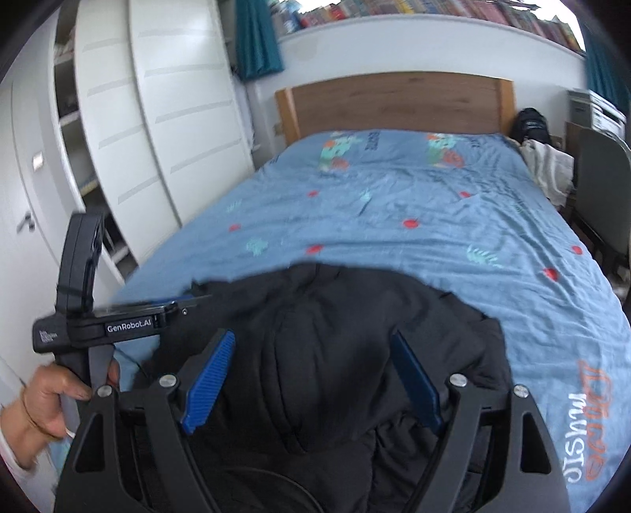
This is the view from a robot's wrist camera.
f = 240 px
Prompt: Distance of point <264, 115> relative to point <514, 304>? (Unit: mm) Reply in plain English.
Response: I get 1937 millimetres.

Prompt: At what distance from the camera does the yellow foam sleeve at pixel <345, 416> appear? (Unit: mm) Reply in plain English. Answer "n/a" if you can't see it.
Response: n/a

Prompt: Find a wooden headboard. Give the pixel, then the depth in mm. Answer "n/a" if you can't see it.
Response: <394, 103>, 1161 millimetres

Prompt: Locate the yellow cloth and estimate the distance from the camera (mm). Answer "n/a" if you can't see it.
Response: n/a

